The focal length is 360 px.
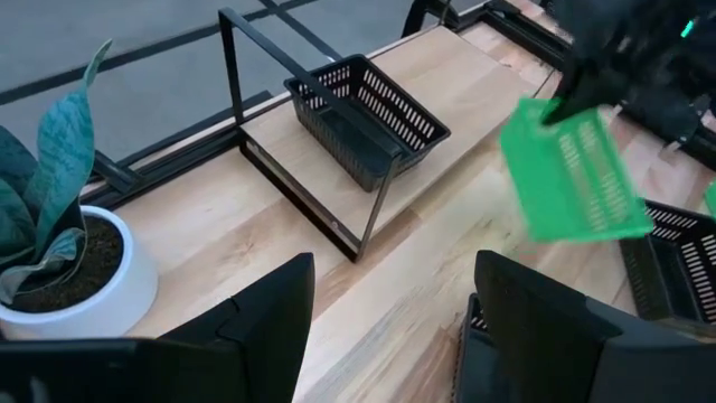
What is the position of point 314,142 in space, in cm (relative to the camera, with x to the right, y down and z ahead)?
(-5.4, -7.3, 42.2)

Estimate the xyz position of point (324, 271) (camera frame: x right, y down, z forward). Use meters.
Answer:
(-0.039, 0.070, 0.386)

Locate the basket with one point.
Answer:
(568,168)

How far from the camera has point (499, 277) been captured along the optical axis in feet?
0.29

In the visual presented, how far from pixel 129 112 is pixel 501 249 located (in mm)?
1649

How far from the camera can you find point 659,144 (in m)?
0.62

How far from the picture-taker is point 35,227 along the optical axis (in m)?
0.23

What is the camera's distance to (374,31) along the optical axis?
2207 mm

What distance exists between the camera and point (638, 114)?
2.092 feet

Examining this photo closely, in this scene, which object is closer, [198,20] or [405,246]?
[405,246]

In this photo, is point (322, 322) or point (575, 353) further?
point (322, 322)

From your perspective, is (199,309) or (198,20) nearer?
(199,309)

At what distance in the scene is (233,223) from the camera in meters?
0.40

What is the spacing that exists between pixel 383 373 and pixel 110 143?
1.54 meters

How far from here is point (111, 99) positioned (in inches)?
60.93

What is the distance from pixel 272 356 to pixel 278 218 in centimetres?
34.7

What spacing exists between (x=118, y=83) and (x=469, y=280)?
181.1 cm

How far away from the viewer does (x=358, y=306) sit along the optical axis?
0.37 metres
